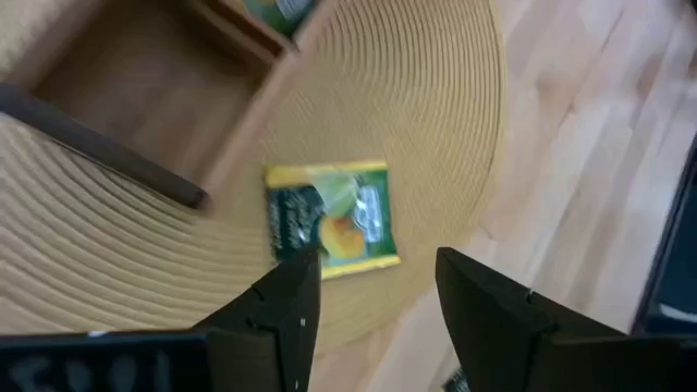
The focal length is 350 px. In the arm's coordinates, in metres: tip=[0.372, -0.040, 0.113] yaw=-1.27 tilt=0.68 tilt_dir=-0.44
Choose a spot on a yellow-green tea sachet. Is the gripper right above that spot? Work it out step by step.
Yellow-green tea sachet: at (332, 218)
Going straight down, the gripper lands at: (285, 254)
Gap right in the picture ≈ 0.027 m
Gap up in the picture ≈ 0.021 m
Picture right, in the arm's axes = (cos(yaw), sin(yaw)) = (cos(-1.27), sin(-1.27)) = (0.296, -0.955)
Picture up, in the arm's axes = (-sin(yaw), cos(yaw)) = (0.955, 0.296)
Move = gap right · picture right + gap up · picture up = 0.027 · (0.296, -0.955) + 0.021 · (0.955, 0.296) = (0.028, -0.020) m
Goal = tip + move = (0.372, -0.040) + (0.028, -0.020) = (0.400, -0.060) m
Length of the move = √(0.028² + (-0.020)²) = 0.034 m
Lined up (within 0.02 m)? 0.034 ≥ 0.02, so no
